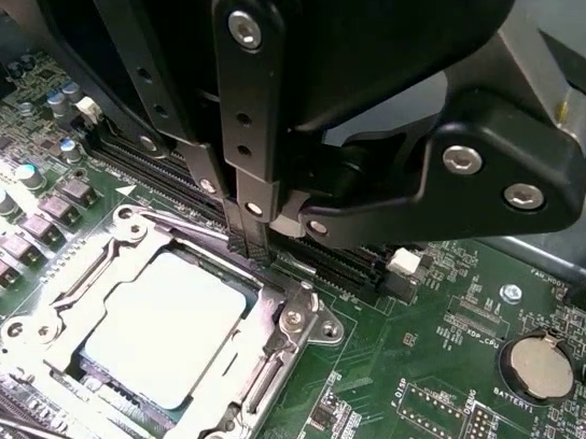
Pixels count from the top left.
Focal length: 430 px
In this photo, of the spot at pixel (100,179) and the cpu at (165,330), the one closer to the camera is the cpu at (165,330).
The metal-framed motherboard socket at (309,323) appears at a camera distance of 0.15 meters.
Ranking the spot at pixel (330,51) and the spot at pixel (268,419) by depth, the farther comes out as the spot at pixel (268,419).
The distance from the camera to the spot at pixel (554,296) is 0.16 meters.
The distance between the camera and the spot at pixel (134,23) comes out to 0.07 meters.
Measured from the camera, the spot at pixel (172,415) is 0.13 meters away.
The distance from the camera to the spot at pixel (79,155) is 0.19 meters.
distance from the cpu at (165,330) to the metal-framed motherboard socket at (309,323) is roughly 0.05 meters
